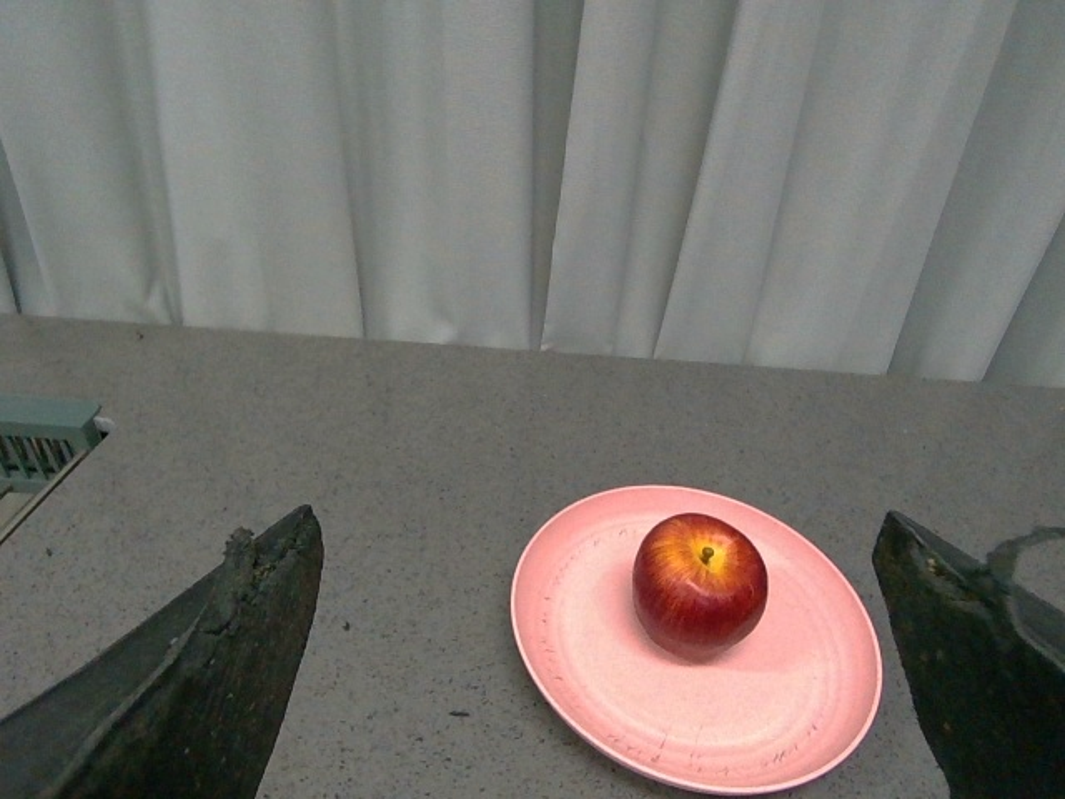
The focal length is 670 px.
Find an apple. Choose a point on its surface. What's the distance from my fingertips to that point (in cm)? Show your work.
Where the fingertips would meet: pixel (598, 530), depth ≈ 10.2 cm
Apple: pixel (699, 583), depth ≈ 37.5 cm
Forward = object depth - fingertip depth = 37.5 - 10.2 = 27.3 cm
Right of the fingertips ≈ 8.5 cm
Down from the fingertips ≈ 8.0 cm
Straight-line distance = sqrt(forward^2 + right^2 + down^2) = sqrt(27.3^2 + 8.5^2 + 8.0^2) = 29.7 cm
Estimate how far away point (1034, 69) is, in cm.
59.0
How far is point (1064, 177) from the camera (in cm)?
62.3
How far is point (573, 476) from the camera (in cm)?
56.1
